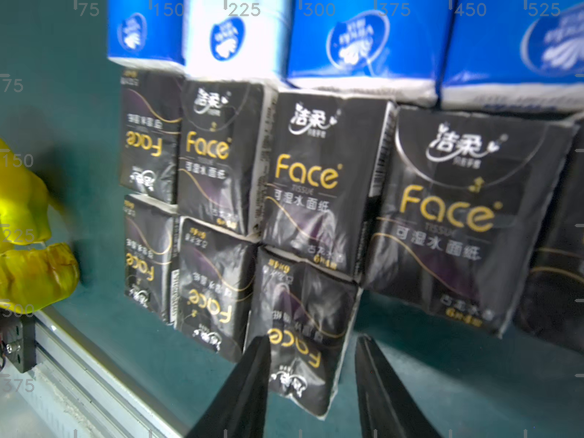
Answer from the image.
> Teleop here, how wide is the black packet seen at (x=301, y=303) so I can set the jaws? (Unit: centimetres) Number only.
4.5
